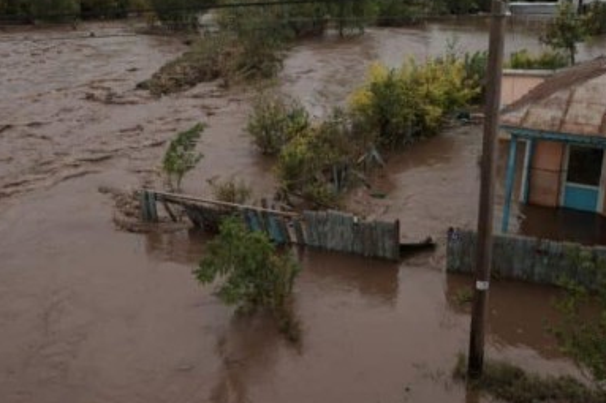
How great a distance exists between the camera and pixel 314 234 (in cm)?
1309

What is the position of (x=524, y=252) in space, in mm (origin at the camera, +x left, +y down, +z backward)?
(-3657, 822, -11212)

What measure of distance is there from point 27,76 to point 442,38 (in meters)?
28.5

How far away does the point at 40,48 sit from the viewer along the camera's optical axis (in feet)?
155

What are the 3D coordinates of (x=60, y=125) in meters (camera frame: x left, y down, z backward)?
(8.99, -2.85, -25.34)

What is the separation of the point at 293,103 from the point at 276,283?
14.3 m

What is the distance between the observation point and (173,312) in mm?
11608

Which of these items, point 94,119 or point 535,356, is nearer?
point 535,356

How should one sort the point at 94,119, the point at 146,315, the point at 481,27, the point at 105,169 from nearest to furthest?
the point at 146,315 < the point at 105,169 < the point at 94,119 < the point at 481,27

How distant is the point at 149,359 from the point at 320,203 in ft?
20.6

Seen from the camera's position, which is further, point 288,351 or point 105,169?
point 105,169

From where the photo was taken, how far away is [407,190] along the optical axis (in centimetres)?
1711

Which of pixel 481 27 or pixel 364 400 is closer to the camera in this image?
pixel 364 400

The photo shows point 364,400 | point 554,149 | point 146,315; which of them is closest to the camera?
point 364,400

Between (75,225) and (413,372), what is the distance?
9224 millimetres

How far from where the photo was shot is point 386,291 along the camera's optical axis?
1194 centimetres

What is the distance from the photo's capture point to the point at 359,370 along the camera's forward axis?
9.76 meters

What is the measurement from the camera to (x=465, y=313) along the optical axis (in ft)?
36.1

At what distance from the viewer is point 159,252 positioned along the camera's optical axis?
13.9m

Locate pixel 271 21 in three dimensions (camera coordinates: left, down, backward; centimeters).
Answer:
(174, -1001, -3724)

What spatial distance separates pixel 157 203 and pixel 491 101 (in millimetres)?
9212

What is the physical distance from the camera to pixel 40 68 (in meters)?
38.5

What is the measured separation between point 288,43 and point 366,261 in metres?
32.7
